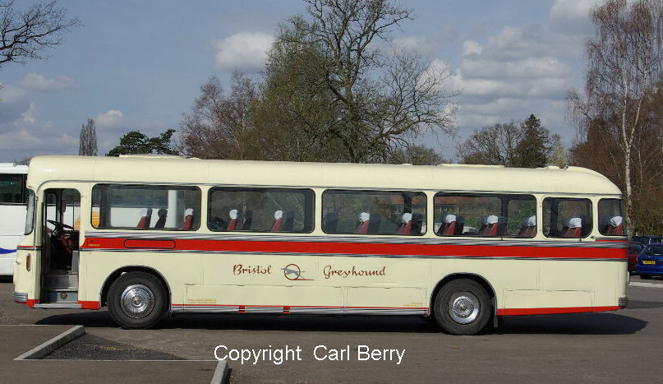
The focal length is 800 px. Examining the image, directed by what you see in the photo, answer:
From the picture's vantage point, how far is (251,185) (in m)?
14.2

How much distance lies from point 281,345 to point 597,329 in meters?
6.95

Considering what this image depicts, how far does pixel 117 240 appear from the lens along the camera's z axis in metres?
13.9

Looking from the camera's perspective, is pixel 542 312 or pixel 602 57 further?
pixel 602 57

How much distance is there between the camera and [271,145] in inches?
1725

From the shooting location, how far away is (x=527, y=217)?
1456cm

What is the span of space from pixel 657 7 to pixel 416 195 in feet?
133

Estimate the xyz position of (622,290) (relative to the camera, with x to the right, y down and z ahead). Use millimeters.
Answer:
(5279, 1790, 14539)

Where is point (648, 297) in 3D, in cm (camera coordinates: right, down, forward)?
(943, 313, 2381)

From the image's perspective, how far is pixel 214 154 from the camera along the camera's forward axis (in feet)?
213

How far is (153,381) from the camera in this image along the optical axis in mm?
9008

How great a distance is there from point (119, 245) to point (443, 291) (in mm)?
5740

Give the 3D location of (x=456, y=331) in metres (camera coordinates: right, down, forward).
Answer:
(2.21, 2.48, 14.20)

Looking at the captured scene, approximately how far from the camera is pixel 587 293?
1436cm

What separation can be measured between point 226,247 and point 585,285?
6.44m

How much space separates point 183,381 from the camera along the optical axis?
29.6 feet

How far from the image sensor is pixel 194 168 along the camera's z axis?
14281 millimetres

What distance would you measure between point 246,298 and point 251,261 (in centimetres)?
65

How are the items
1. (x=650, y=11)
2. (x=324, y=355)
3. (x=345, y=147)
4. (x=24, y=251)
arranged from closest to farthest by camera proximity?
1. (x=324, y=355)
2. (x=24, y=251)
3. (x=345, y=147)
4. (x=650, y=11)

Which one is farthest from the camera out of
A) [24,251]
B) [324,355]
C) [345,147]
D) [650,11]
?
[650,11]

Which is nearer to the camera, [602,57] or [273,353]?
[273,353]

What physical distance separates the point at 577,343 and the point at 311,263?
4762 mm

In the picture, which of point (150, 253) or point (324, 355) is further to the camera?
point (150, 253)
